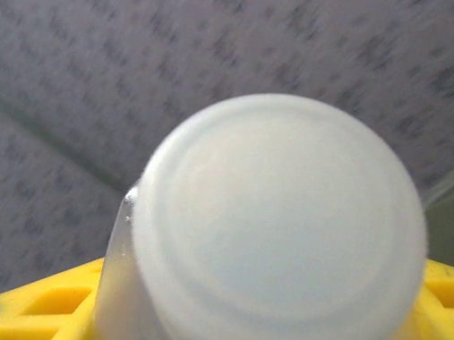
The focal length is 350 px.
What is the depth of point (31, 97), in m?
0.728
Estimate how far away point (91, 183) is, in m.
0.921
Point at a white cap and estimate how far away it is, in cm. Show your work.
Location: (279, 232)
Edge pixels: (133, 221), (423, 221)
Apparent size = 423 - 133 = 290 px
Real size ≈ 4.6 cm
Depth = focal length * real size / apparent size = 350 * 4.6 / 290 = 5.6 cm
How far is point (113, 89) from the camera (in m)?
0.605
